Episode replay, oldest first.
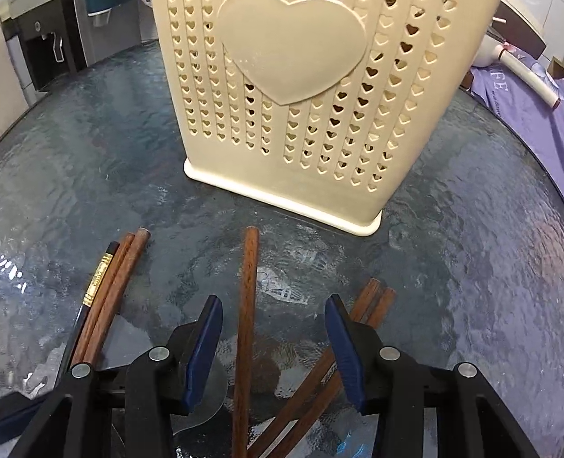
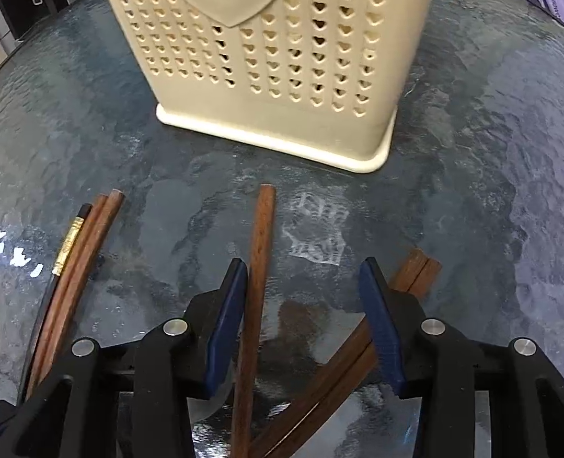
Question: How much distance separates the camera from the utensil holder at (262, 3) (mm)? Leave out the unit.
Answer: 84

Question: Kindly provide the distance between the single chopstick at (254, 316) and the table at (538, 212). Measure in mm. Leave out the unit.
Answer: 156

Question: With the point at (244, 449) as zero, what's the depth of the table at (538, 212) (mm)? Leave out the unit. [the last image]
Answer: 36

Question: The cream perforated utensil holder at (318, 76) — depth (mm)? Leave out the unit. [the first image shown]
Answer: 93

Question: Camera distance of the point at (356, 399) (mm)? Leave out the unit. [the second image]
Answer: 111

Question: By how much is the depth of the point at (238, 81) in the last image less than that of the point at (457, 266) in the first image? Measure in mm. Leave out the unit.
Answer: 32

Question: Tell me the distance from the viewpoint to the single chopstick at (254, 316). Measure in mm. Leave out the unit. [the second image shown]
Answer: 124

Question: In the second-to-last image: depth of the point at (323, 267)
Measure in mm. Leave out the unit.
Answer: 148

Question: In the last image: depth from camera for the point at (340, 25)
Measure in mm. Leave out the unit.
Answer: 85

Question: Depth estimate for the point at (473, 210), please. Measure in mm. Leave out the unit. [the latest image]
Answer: 139

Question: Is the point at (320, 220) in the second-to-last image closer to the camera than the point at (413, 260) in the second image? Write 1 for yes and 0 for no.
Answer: 0

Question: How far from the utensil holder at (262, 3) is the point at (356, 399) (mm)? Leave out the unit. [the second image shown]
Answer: 145

